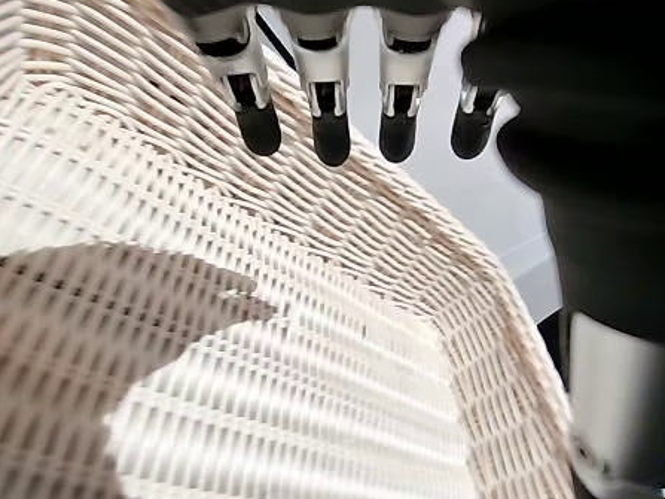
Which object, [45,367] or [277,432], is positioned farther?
[277,432]

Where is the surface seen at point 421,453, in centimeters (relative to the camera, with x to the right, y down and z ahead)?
(4.6, 10.6, 23.4)

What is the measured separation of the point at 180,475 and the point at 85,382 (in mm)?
41

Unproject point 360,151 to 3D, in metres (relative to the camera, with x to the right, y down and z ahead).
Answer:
(0.015, -0.050, 0.242)

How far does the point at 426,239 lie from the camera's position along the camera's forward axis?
0.937 feet

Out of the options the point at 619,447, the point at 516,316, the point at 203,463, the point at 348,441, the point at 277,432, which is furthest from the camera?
the point at 516,316

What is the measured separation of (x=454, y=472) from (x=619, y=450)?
19.8 cm

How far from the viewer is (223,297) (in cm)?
19.8

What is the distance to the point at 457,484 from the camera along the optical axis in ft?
0.787

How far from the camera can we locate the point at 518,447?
0.837ft

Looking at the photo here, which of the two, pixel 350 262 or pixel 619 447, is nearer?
pixel 619 447

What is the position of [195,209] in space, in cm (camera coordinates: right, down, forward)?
(-6.2, -1.8, 21.4)

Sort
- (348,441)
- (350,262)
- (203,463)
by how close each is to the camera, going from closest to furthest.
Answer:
1. (203,463)
2. (348,441)
3. (350,262)

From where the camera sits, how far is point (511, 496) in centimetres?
24.1

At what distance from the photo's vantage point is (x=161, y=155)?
0.214 meters

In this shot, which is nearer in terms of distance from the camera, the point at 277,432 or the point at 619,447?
the point at 619,447

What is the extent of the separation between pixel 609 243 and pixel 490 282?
10.64 inches

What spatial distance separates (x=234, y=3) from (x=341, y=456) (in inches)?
6.87

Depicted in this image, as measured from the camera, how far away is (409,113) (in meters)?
0.144

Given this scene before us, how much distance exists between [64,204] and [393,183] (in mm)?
156

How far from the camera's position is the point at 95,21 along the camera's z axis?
0.188 m

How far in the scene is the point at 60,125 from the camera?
0.597 feet

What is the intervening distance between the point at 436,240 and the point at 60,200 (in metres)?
0.201
